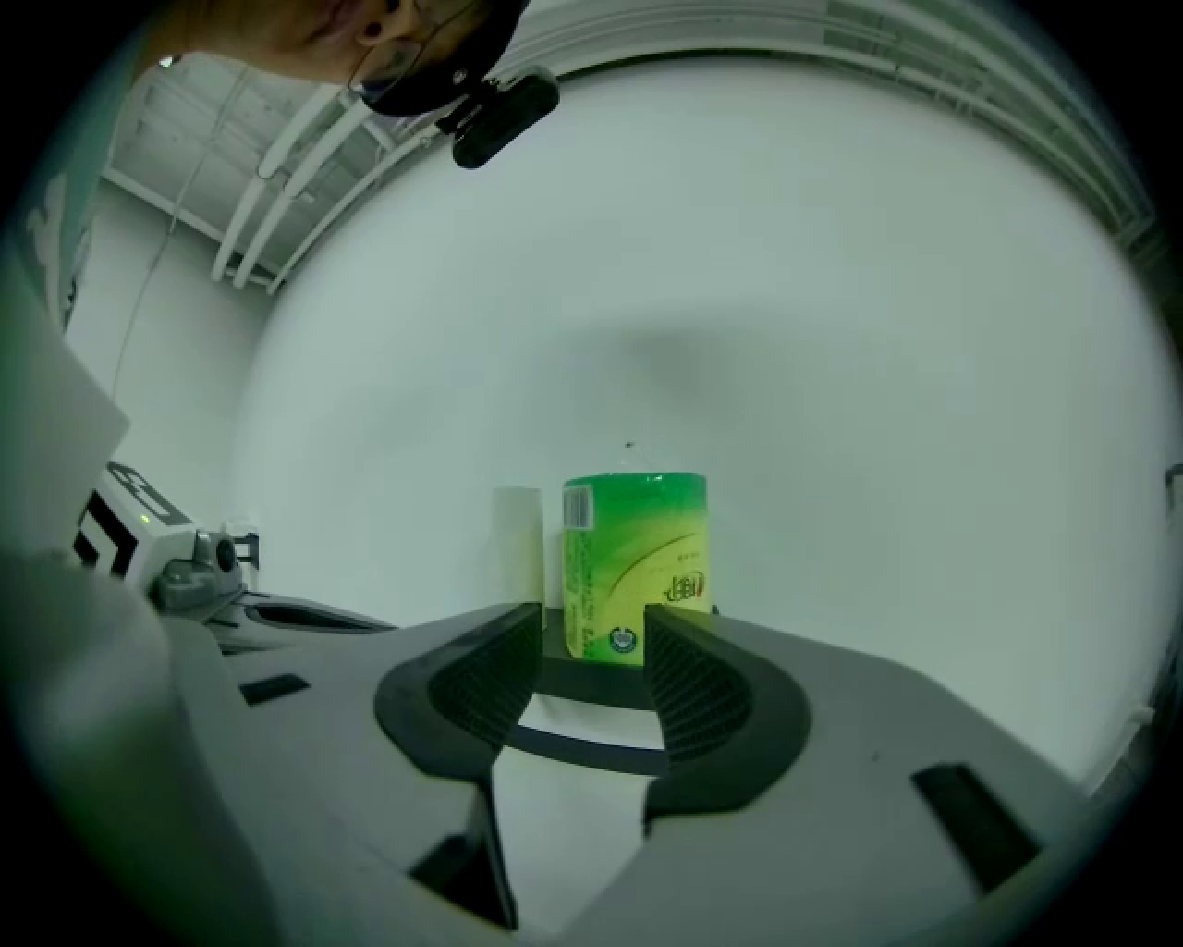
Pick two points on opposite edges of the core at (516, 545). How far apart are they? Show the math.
Real size ≈ 3.1 cm
Opposite edges: (494, 546), (543, 544)
Apparent size = √((543 - 494)² + (546 - 544)²) = 49 px
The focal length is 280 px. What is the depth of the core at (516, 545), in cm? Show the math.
Distance = focal length · real size / apparent size = 280 · 3.1 / 49 = 17.7 cm
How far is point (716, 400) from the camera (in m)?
0.209
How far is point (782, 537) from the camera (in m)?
0.176
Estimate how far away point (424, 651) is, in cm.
6.0
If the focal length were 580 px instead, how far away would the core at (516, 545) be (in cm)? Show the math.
Distance = focal length · real size / apparent size = 580 · 3.1 / 49 = 36.7 cm
